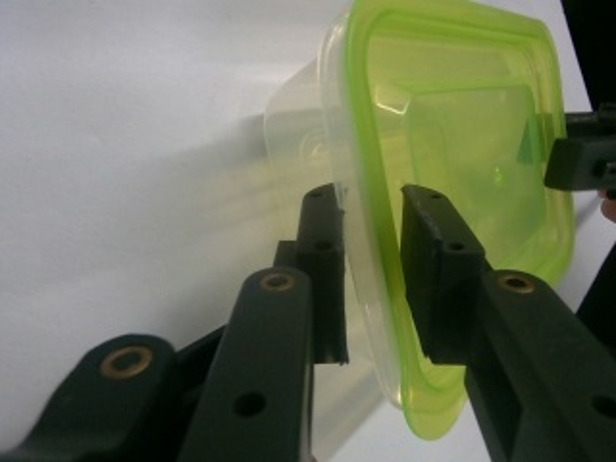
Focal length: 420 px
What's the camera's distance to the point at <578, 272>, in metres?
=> Close to 0.321 metres.
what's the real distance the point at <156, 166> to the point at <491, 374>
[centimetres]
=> It's about 9.6 centimetres.
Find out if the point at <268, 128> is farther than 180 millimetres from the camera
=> no
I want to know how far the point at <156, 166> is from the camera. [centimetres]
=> Looks like 11.6 centimetres.
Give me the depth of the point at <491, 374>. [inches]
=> 2.7 inches.
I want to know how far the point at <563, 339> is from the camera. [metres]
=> It's 0.058 metres away.
